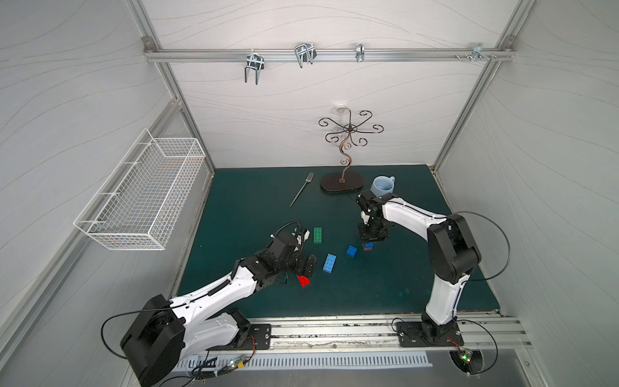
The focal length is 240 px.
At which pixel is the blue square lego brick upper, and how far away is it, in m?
(351, 250), 0.927 m
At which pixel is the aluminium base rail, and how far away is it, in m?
(484, 333), 0.680 m
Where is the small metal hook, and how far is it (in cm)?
(359, 55), 79.6 cm
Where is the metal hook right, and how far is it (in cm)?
(477, 51), 78.6 cm
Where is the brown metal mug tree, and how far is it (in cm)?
(337, 182), 116.8 cm
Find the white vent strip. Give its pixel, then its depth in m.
(186, 364), 0.712 m
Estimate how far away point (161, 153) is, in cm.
81.3
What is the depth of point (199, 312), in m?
0.45
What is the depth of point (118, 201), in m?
0.64
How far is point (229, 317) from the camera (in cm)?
64.2
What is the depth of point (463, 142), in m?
1.07
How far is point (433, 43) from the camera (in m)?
0.83
